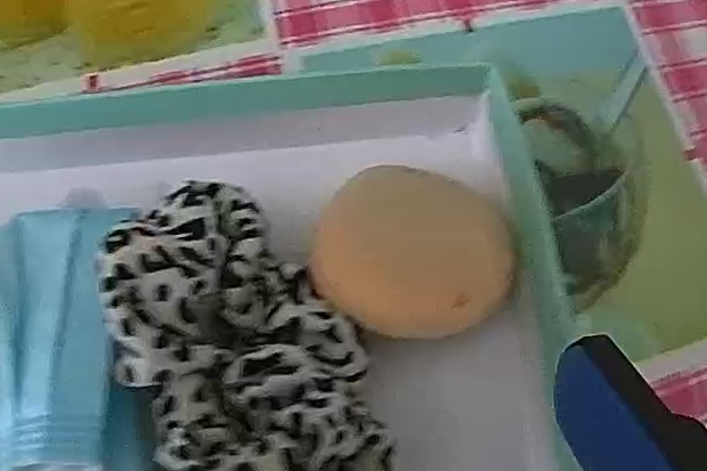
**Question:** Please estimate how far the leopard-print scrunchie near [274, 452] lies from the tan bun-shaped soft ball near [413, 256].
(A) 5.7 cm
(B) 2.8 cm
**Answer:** A

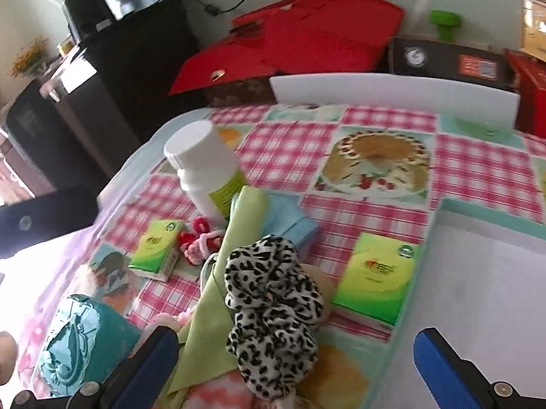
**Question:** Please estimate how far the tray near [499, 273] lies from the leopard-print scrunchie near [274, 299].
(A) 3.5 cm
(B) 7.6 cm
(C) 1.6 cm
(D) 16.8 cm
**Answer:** D

